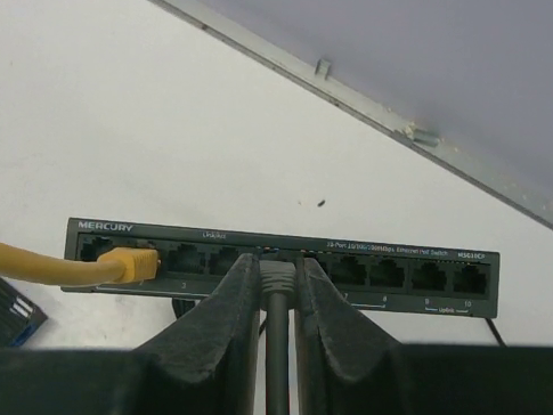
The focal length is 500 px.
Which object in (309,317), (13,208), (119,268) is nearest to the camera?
(309,317)

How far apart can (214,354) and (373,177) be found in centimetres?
39.0

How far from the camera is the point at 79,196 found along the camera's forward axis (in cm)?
40.2

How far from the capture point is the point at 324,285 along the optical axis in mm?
116

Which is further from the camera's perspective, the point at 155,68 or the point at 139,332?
the point at 155,68

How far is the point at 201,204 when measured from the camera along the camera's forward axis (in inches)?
16.31

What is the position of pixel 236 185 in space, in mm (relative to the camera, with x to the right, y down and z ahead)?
(-34, -19, 427)

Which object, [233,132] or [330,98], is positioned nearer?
[233,132]

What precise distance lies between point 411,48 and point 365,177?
0.395 ft

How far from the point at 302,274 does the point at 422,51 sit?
1.180 feet

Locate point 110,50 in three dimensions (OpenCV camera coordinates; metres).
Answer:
(-0.157, -0.148, 0.469)

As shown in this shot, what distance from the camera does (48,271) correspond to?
126 mm

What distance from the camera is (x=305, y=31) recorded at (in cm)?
48.7

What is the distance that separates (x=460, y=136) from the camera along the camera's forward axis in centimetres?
48.3

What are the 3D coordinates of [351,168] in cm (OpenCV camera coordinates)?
(6.9, -3.6, 45.1)

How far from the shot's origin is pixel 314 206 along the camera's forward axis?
1.406 ft

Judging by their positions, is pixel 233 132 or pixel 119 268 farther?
pixel 233 132

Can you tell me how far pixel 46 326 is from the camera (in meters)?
0.36

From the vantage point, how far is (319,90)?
0.50 meters

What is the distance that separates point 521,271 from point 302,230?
0.20 metres

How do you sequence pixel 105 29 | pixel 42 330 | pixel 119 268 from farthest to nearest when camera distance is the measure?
pixel 105 29 > pixel 42 330 > pixel 119 268

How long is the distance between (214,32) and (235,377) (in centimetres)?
47.2

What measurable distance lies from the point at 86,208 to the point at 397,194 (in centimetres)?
26.6
